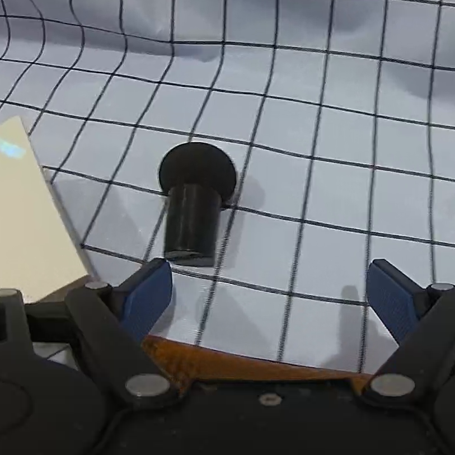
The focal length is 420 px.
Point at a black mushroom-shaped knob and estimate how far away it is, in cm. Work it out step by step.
Location: (195, 209)
Edges: (197, 142), (197, 266)
Span in pixels = 266 − 142 = 124 px
Actual span ≈ 5.5 cm
Depth = focal length × actual span ÷ span in pixels = 420 × 5.5 ÷ 124 = 18.6 cm
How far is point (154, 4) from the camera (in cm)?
24.6
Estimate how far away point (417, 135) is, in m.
0.239
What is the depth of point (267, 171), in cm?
22.0
